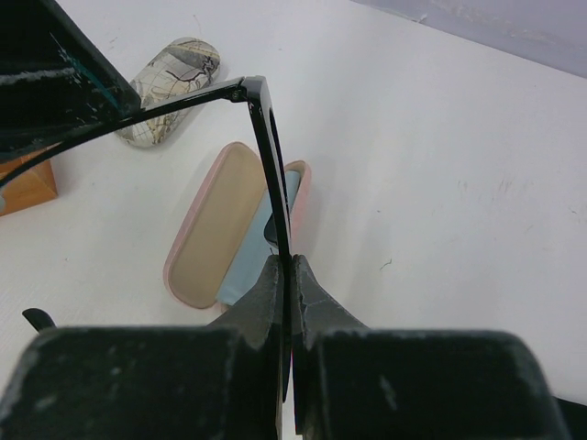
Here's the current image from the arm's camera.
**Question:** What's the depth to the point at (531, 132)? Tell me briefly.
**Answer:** Estimated at 44.7 centimetres.

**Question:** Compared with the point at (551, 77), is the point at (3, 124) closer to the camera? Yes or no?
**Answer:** yes

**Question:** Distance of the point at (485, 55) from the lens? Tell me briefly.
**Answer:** Depth: 51.1 centimetres.

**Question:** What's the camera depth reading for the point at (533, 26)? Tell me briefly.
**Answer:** It's about 50.5 centimetres away.

